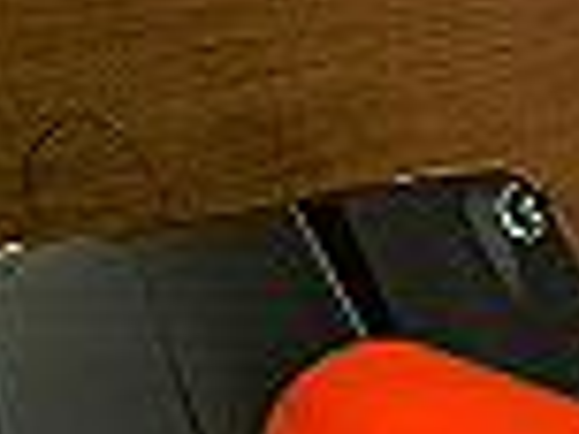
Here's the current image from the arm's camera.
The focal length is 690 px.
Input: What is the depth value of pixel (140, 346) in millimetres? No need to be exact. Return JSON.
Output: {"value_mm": 471}
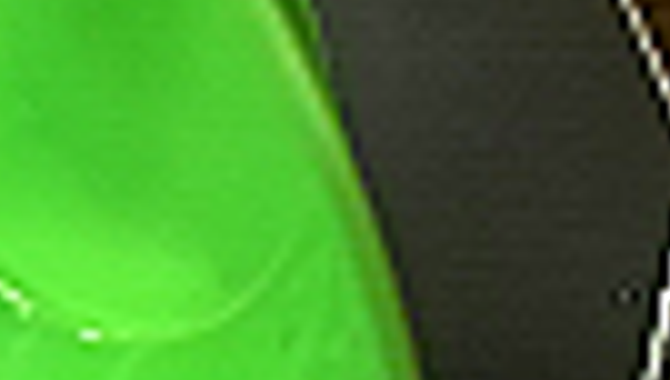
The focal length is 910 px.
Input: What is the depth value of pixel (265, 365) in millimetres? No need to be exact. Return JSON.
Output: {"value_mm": 157}
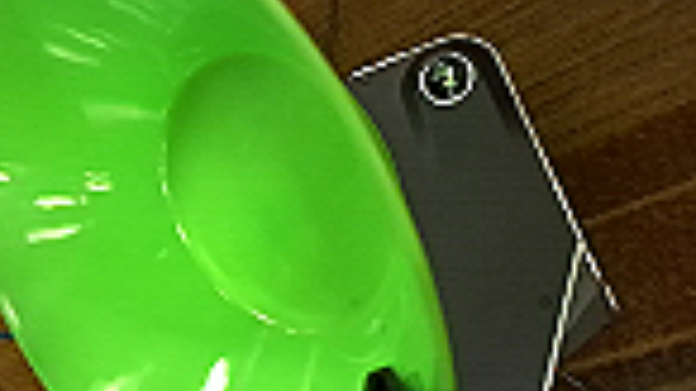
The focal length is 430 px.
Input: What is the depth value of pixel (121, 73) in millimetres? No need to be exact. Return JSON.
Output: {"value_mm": 160}
